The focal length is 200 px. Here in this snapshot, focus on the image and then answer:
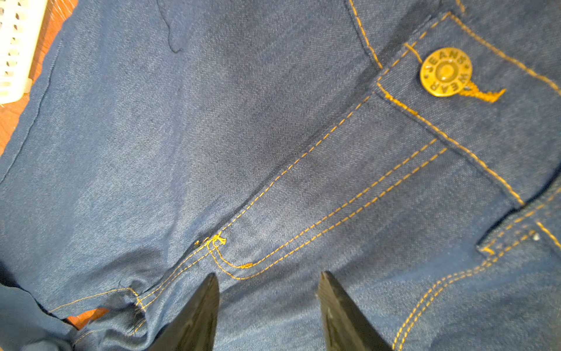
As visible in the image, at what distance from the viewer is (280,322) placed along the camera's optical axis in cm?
12.1

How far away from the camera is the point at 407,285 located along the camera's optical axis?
121 millimetres

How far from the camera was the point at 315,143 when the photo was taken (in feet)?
0.394

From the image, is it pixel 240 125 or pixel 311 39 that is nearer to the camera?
pixel 311 39

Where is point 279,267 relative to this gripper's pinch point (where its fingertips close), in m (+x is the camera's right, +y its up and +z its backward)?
(0.008, -0.010, -0.038)

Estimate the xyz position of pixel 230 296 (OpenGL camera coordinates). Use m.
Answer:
(-0.028, -0.085, -0.144)

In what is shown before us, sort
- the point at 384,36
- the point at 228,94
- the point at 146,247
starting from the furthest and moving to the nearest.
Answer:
the point at 146,247, the point at 228,94, the point at 384,36

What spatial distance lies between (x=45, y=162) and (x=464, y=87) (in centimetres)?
36.0

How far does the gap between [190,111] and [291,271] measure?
12.7cm

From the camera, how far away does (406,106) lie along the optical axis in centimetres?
9.7

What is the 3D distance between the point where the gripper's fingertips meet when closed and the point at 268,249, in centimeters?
4.3

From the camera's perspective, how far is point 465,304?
118 mm

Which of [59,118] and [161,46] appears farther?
[59,118]

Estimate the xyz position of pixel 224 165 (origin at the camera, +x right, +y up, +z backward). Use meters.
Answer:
(-0.032, 0.004, -0.141)

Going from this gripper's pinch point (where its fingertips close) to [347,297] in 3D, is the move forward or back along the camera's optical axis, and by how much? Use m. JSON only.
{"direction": "back", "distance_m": 0.019}

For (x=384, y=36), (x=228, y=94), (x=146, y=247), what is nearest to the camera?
(x=384, y=36)

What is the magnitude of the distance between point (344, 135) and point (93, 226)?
0.865 ft

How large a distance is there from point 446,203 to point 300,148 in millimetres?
78

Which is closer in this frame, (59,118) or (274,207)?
(274,207)

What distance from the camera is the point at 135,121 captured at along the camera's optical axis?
166 millimetres

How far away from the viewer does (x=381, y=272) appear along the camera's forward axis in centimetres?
10.4

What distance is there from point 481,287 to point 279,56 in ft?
0.567

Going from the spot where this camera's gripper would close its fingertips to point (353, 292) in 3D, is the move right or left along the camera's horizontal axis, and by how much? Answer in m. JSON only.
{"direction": "right", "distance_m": 0.045}

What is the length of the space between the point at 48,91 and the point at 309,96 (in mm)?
248

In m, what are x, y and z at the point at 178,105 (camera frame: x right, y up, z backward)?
(-0.069, 0.047, -0.150)

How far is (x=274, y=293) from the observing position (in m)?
0.128

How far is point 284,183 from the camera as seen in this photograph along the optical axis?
0.128 m
